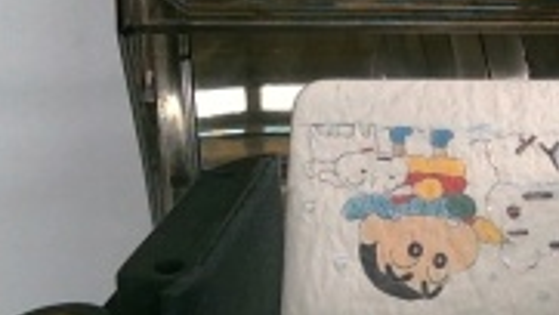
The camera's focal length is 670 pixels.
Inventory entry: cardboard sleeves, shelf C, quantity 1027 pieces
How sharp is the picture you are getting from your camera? It is low in resolution and somewhat blurry.
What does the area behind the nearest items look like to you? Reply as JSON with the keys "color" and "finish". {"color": "dark brown", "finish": "shiny"}
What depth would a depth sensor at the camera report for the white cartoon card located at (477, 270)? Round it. 0.09 metres.
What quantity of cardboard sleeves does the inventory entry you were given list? 1027 pieces
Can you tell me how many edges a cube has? 12 edges
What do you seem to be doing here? Handling a flat printed item
